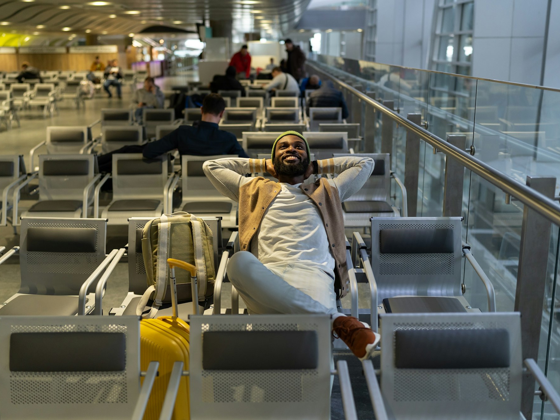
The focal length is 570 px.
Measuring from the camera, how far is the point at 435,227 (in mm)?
3042

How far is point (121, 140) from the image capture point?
6.53 m

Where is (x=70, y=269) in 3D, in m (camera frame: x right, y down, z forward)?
(-1.16, 0.33, 3.19)

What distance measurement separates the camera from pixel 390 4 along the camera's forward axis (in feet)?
64.5

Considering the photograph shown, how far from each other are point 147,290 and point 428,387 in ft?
4.93

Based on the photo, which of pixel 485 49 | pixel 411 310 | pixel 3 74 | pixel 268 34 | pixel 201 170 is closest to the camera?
pixel 411 310

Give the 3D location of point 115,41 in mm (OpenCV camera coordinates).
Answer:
(-12884, -13187, 45190)

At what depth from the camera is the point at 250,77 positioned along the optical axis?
2134cm

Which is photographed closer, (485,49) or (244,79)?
(485,49)

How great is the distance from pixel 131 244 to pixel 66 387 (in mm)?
1183

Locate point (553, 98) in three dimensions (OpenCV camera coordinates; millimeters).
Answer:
(1430, -581, 2962)

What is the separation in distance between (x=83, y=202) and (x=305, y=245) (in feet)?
8.42

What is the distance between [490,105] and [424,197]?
1340 millimetres

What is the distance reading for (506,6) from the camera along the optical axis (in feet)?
32.3

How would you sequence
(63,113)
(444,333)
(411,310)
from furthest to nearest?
1. (63,113)
2. (411,310)
3. (444,333)

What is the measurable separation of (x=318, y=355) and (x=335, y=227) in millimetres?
1099

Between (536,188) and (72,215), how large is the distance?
3.59 metres

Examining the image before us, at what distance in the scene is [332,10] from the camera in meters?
33.7

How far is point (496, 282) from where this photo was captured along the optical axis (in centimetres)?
352

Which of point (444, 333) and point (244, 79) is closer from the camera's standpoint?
point (444, 333)

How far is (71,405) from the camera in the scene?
1939mm

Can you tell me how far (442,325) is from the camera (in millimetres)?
1910

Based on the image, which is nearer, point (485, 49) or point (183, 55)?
point (485, 49)
